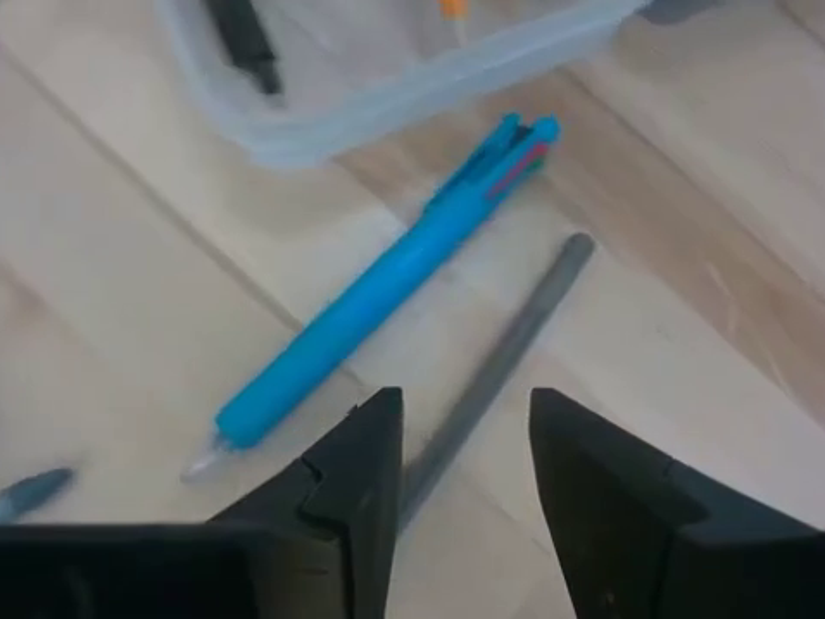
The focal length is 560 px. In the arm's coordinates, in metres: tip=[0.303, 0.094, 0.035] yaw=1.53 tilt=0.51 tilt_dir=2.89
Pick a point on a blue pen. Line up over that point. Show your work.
Blue pen: at (389, 297)
Going straight down, the gripper lands at: (429, 403)
Offset right in the image: about -0.013 m
Offset up in the image: about 0.029 m
Image right, in the arm's axes = (cos(yaw), sin(yaw)) = (cos(1.53), sin(1.53)) = (0.041, 0.999)
Image up, in the arm's axes = (-sin(yaw), cos(yaw)) = (-0.999, 0.041)
Move = offset right * image right + offset up * image up = -0.013 * (0.041, 0.999) + 0.029 * (-0.999, 0.041) = (-0.030, -0.012) m
Goal = tip + move = (0.303, 0.094) + (-0.030, -0.012) = (0.273, 0.082) m
Distance to move = sqrt((-0.030)^2 + (-0.012)^2) = 0.032 m
Lined up to begin with (within 0.02 m)? 0.032 >= 0.02, so no
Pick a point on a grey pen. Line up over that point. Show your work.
Grey pen: at (499, 375)
Going straight down, the gripper lands at: (429, 403)
Offset right in the image: about 0.021 m
Offset up in the image: about 0.008 m
Image right, in the arm's axes = (cos(yaw), sin(yaw)) = (cos(1.53), sin(1.53)) = (0.041, 0.999)
Image up, in the arm's axes = (-sin(yaw), cos(yaw)) = (-0.999, 0.041)
Move = offset right * image right + offset up * image up = 0.021 * (0.041, 0.999) + 0.008 * (-0.999, 0.041) = (-0.007, 0.021) m
Goal = tip + move = (0.303, 0.094) + (-0.007, 0.021) = (0.296, 0.115) m
Distance to move = sqrt((-0.007)^2 + 0.021^2) = 0.022 m
Lined up to begin with (within 0.02 m)? 0.022 >= 0.02, so no
